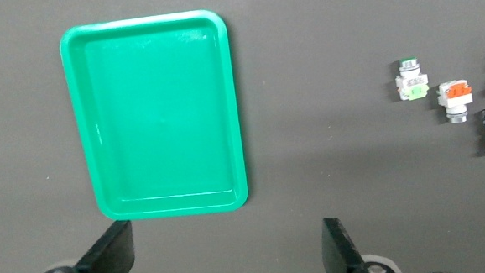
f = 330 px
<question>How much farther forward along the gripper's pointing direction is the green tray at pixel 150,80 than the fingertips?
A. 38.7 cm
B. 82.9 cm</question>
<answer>A. 38.7 cm</answer>
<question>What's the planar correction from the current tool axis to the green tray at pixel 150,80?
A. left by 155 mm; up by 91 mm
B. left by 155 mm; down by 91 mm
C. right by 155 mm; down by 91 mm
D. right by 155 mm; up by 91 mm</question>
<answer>A. left by 155 mm; up by 91 mm</answer>
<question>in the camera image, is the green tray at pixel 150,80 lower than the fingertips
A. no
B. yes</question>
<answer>A. no</answer>
